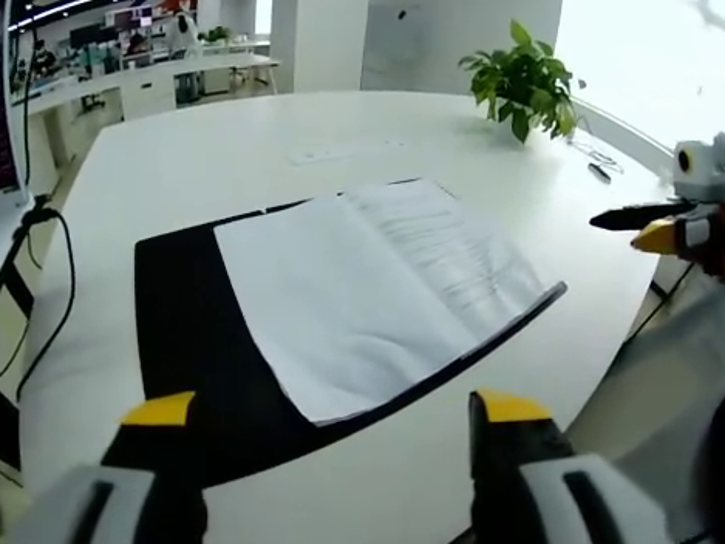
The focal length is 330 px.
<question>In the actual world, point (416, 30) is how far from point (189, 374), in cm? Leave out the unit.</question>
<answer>349.7</answer>
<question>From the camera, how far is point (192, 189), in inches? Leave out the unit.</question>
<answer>18.4</answer>
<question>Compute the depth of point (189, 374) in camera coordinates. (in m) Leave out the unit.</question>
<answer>0.243</answer>
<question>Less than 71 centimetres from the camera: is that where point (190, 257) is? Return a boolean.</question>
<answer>true</answer>
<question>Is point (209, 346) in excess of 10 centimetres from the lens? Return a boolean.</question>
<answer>true</answer>
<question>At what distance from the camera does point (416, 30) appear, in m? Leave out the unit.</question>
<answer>2.582</answer>
